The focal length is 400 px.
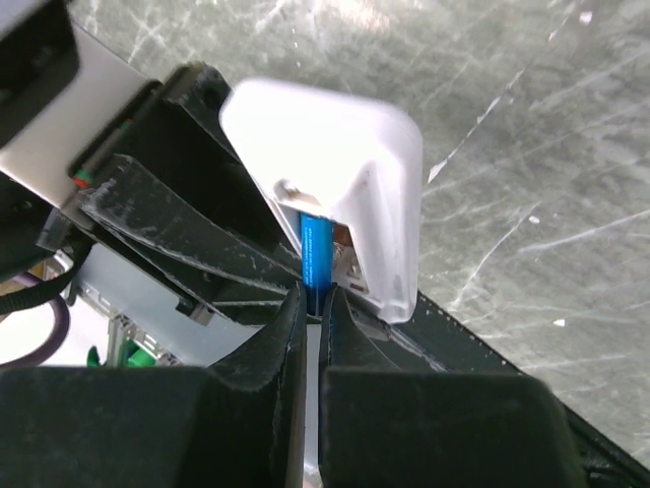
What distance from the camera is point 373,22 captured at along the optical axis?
29.7 centimetres

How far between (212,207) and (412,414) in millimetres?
156

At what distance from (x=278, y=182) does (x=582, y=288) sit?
0.33m

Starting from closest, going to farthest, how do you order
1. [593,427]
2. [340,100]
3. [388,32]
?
[340,100] → [388,32] → [593,427]

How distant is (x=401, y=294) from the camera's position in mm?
142

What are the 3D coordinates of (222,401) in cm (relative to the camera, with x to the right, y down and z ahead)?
(-1.1, 1.6, 3.9)

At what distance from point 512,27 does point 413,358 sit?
1.118 ft

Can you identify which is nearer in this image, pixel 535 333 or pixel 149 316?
pixel 535 333

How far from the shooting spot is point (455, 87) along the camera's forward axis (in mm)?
295

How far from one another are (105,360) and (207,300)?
90.6 centimetres

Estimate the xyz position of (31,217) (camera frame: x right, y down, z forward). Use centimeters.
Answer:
(-13.9, -1.1, 18.3)

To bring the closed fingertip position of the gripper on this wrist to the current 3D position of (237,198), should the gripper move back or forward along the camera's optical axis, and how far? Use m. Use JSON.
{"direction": "forward", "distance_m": 0.033}

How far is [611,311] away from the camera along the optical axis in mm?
330

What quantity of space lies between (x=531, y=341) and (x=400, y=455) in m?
0.41

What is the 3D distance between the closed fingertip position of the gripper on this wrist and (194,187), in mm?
67

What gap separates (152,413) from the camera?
31 millimetres

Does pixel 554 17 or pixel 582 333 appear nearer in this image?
pixel 554 17

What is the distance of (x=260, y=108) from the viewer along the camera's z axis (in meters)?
0.09

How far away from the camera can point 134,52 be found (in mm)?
417

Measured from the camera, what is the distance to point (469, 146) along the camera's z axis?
0.31 meters

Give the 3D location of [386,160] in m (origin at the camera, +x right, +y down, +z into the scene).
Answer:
(0.011, -0.017, 0.082)

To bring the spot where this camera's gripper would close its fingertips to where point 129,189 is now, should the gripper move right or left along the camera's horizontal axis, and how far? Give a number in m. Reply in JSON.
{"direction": "left", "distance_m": 0.061}

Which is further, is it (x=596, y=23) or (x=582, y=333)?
(x=582, y=333)

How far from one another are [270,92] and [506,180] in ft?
0.89

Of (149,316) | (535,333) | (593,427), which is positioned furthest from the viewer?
(149,316)

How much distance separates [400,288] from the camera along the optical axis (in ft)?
0.45

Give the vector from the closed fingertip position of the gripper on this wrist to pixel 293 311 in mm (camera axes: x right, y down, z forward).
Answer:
(-6, 1, -39)
